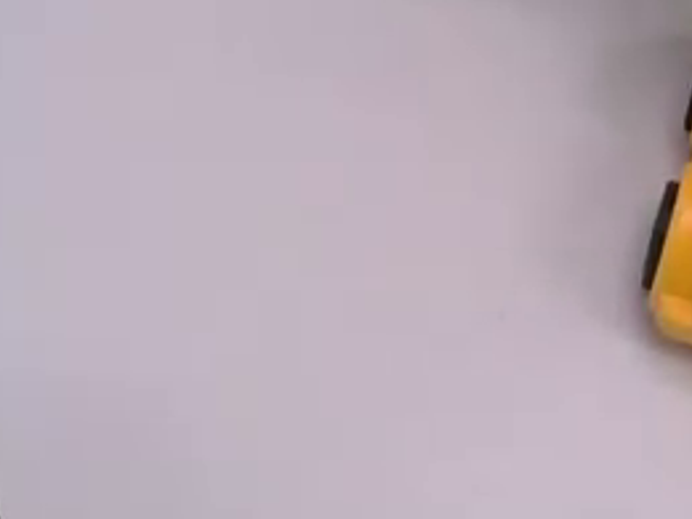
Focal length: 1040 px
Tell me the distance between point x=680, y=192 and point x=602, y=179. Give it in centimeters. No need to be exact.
4 centimeters.
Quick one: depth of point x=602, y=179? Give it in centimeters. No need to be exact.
27 centimeters.
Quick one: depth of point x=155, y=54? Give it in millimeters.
302 millimeters.
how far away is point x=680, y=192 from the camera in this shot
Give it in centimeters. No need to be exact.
23 centimeters.
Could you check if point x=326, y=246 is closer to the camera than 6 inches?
No.
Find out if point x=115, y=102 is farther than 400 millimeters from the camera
No.
